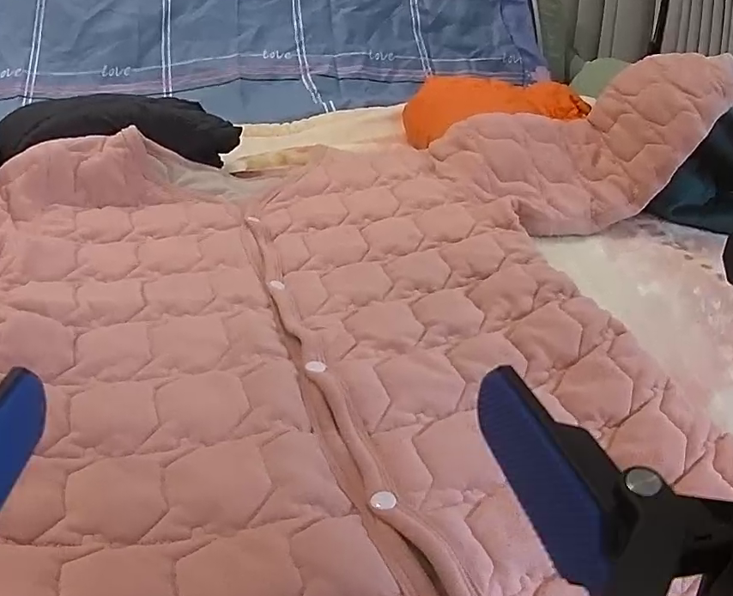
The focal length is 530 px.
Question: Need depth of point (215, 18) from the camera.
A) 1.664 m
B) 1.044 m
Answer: B)

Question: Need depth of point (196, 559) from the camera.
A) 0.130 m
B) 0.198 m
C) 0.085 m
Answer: B)

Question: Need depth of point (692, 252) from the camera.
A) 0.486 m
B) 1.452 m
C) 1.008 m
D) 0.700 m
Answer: A)

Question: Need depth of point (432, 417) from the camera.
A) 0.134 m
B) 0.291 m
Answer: B)

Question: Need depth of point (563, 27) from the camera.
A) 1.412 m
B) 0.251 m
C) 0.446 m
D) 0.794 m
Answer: A)

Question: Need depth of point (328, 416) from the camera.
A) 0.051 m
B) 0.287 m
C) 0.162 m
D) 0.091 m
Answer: B)

